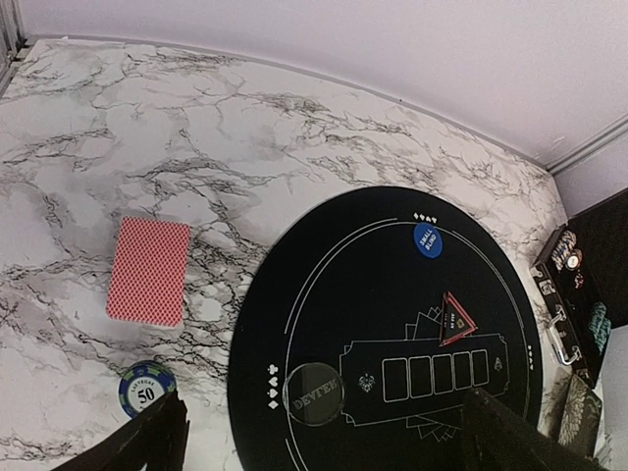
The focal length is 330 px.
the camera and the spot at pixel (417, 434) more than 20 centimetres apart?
yes
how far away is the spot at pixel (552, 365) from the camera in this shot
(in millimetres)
about 457 millimetres
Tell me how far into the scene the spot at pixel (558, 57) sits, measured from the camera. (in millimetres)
about 418 millimetres
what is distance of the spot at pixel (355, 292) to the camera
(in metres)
about 0.344 metres
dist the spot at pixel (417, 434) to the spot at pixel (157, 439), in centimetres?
about 32.3 centimetres
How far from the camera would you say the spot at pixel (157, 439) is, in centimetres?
about 7.4 centimetres
